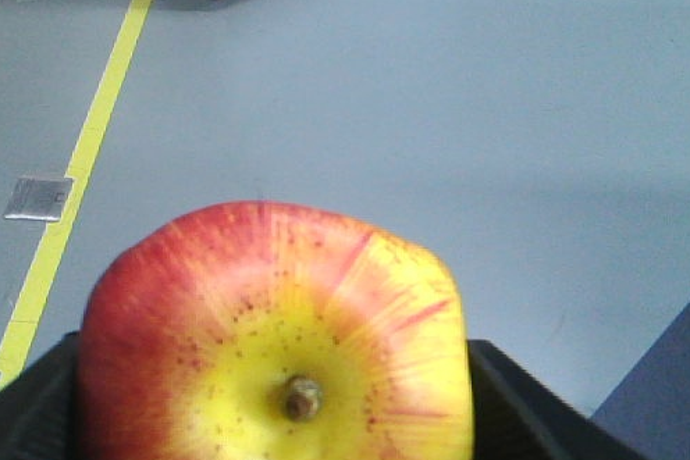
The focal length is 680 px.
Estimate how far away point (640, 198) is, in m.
1.371
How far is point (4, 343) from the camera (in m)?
1.242
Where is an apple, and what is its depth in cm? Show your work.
Pixel: (276, 396)
Edges: (77, 385), (469, 385)
Size in pixels = 469 − 77 = 392 px
True size ≈ 5.7 cm
Depth = focal length × true size / size in pixels = 680 × 5.7 / 392 = 9.9 cm
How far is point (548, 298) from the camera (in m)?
1.243
